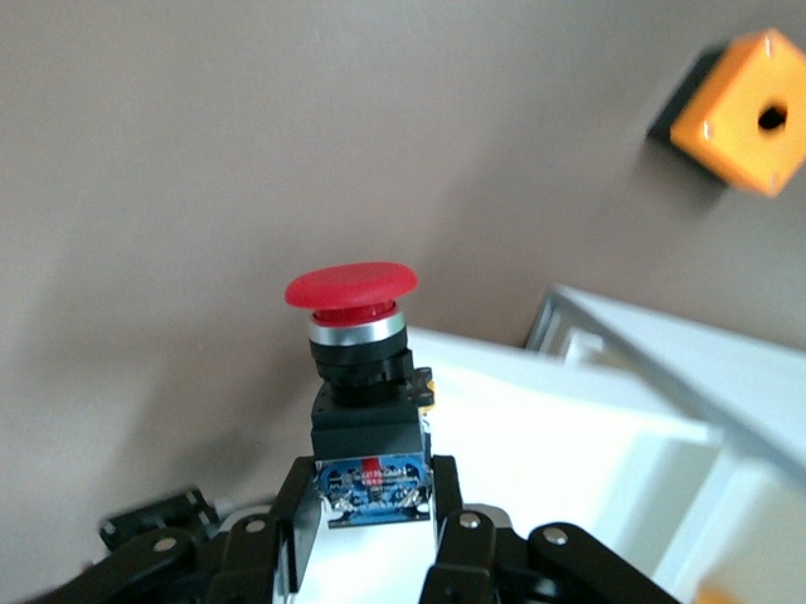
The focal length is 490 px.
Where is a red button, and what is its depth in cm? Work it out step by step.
Pixel: (354, 287)
Endpoints: (286, 301), (412, 289)
Size in the image = sqrt((412 - 286)^2 + (301 - 289)^2) = 127 px
True size ≈ 3.9 cm
Distance = focal length * true size / size in the image = 490 * 3.9 / 127 = 15.0 cm
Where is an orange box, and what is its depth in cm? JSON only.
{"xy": [742, 115], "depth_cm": 32.0}
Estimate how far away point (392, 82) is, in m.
0.350
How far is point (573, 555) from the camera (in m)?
0.101
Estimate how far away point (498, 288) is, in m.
0.414
